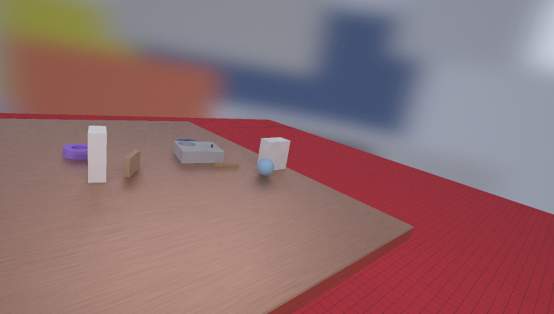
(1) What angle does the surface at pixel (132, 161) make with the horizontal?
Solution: 90 degrees
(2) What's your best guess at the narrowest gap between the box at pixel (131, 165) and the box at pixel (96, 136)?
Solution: 32 millimetres
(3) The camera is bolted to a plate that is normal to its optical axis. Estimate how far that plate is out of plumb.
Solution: 15 degrees
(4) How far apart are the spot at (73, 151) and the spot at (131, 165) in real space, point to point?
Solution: 154 millimetres
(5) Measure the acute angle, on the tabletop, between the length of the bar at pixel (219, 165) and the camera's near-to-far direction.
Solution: 71 degrees
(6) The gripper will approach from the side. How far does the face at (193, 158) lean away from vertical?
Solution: 0 degrees
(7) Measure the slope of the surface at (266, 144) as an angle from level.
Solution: 89 degrees
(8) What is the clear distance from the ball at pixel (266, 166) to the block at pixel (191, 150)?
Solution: 104 millimetres
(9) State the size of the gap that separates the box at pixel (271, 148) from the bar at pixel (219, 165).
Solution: 53 millimetres
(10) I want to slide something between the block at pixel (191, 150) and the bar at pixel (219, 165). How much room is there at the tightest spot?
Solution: 19 millimetres
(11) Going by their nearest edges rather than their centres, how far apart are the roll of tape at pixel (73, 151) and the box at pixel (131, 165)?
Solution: 107 millimetres
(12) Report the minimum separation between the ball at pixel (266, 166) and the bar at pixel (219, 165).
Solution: 53 millimetres
